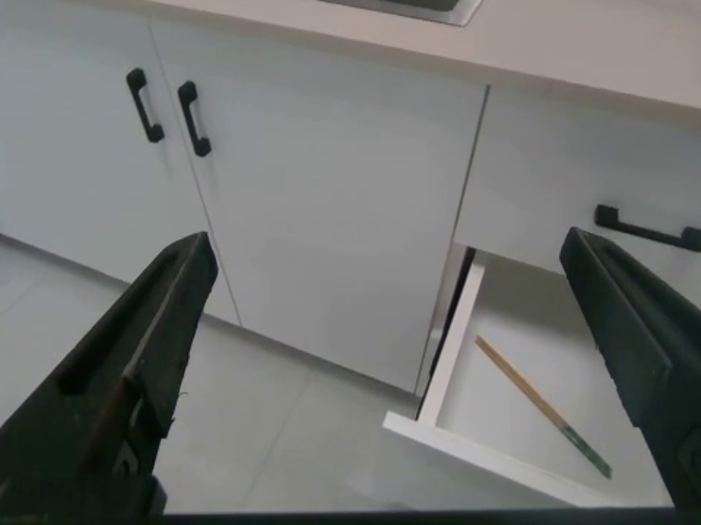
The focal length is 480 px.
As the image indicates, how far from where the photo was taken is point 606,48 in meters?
0.44

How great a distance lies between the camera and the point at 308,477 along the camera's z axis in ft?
2.85

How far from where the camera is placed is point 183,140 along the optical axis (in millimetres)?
627

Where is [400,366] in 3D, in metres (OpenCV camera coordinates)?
(0.082, 0.181, 0.832)

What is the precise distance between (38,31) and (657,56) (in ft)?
2.27

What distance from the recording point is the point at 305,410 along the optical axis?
0.95 meters

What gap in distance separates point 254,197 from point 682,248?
0.50 meters

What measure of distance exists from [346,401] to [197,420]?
0.970 feet

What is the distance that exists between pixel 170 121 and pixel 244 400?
57.8cm

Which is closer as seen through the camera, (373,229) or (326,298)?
(373,229)

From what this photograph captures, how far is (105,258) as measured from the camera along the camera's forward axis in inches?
38.07

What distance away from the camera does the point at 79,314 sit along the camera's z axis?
1.07 meters

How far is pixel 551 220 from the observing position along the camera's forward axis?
0.50 m

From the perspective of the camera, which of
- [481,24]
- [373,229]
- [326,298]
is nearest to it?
[481,24]

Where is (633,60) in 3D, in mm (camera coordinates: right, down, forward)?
(249, -179, 421)

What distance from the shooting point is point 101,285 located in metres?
1.12

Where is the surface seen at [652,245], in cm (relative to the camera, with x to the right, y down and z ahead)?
(30.2, -1.7, 47.8)

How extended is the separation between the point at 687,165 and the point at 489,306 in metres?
0.35

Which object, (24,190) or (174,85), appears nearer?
(174,85)

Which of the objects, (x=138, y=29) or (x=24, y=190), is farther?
(x=24, y=190)

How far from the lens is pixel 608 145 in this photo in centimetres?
42.0

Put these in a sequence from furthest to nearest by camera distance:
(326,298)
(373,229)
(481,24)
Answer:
(326,298), (373,229), (481,24)

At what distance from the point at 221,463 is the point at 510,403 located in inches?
21.94
